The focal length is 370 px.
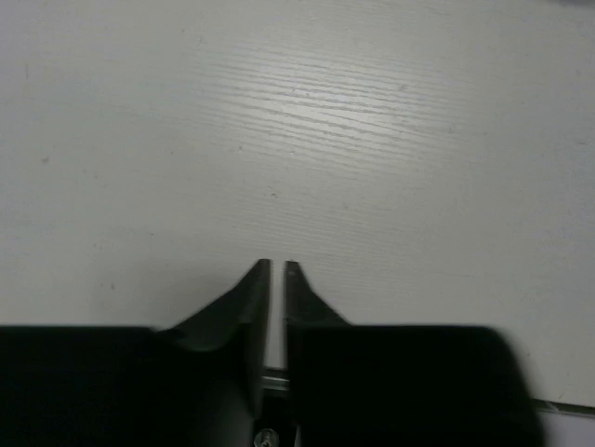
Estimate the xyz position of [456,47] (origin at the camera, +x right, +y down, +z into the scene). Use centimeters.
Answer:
(12.2, -13.3, 26.7)

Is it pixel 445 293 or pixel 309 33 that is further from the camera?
pixel 445 293

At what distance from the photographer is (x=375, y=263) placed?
0.281m

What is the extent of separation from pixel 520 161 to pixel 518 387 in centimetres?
29.8

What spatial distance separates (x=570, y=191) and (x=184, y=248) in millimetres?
300

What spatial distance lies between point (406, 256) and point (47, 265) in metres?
0.274

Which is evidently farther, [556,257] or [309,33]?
[556,257]

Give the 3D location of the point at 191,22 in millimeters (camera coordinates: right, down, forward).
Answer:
(-72, -147, 261)

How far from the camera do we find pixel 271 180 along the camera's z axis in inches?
10.74

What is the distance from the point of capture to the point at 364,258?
11.03 inches

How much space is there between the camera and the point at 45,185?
0.270m

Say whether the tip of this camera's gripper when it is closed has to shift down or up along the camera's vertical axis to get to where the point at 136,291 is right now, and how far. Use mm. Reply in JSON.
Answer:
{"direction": "down", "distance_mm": 33}

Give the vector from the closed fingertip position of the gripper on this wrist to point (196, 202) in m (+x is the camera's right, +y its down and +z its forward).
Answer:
(-0.065, -0.035, 0.124)

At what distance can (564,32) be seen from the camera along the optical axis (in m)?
0.268

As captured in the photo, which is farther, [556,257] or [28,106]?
[556,257]

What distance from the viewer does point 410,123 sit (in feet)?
0.890

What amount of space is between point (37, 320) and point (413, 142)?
0.318 meters

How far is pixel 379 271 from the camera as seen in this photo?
0.924 feet

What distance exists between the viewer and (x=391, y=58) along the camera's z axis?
267 mm

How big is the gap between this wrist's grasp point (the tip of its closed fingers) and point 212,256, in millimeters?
139

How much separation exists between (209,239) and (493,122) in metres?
0.231

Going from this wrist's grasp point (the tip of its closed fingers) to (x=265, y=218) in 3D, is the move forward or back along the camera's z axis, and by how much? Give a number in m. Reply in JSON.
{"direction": "forward", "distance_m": 0.126}

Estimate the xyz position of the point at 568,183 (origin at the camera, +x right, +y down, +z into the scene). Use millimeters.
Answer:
(215, -33, 279)

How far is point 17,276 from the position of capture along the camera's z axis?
10.84 inches

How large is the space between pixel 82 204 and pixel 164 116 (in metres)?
0.090
